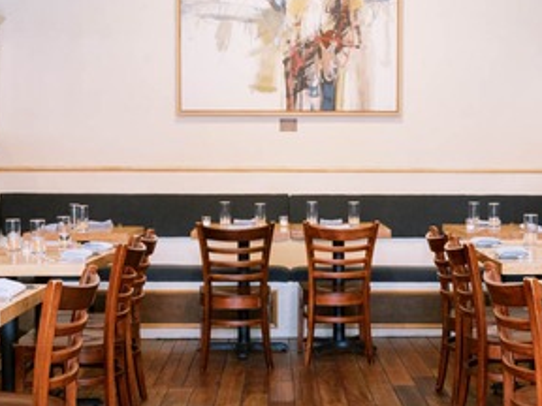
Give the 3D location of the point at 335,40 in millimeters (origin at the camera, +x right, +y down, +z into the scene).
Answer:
(531, -1317, 7920)

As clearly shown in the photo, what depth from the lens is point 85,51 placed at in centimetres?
806

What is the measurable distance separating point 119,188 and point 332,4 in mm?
2295

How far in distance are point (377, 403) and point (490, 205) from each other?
3.20m

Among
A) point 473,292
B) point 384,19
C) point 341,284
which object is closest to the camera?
point 473,292

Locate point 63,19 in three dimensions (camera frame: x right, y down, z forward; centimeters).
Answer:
(-169, -149, 805)

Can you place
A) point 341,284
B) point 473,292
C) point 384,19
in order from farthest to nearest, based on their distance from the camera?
1. point 384,19
2. point 341,284
3. point 473,292

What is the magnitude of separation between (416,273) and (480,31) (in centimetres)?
223

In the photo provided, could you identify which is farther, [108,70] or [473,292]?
[108,70]

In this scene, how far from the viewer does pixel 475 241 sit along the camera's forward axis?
215 inches

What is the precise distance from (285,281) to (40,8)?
3.08m

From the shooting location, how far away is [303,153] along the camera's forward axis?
805 cm

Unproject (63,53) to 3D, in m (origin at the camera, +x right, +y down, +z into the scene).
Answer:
(-1.69, -1.22, 8.06)

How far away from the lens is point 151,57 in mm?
8008

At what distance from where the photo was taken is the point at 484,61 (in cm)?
801

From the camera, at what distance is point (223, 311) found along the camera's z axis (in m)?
6.72

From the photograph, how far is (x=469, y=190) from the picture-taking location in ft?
26.4

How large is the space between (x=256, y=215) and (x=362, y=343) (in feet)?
5.04

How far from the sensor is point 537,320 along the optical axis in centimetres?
312

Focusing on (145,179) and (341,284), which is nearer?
(341,284)

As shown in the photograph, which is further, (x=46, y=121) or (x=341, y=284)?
(x=46, y=121)

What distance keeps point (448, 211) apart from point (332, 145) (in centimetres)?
111

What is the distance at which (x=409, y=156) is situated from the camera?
806 centimetres
